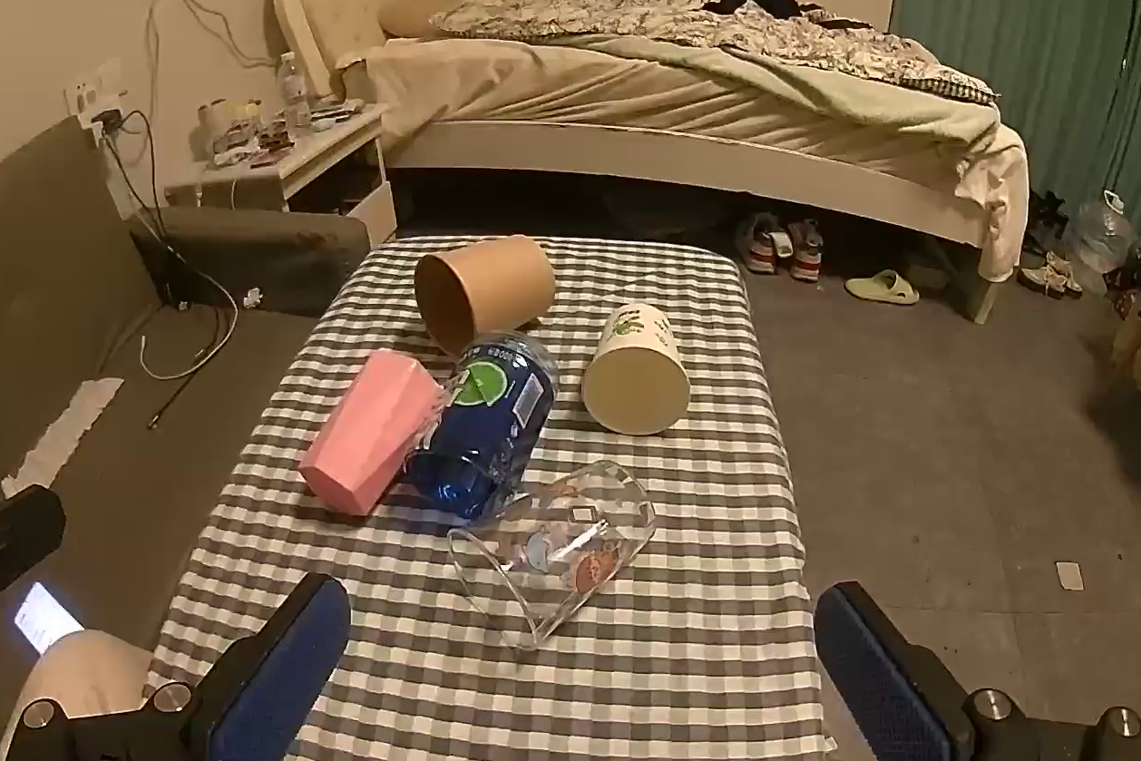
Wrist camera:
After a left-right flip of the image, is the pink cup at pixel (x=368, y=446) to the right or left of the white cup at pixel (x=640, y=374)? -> right
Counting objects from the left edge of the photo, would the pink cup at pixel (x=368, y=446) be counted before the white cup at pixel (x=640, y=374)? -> yes
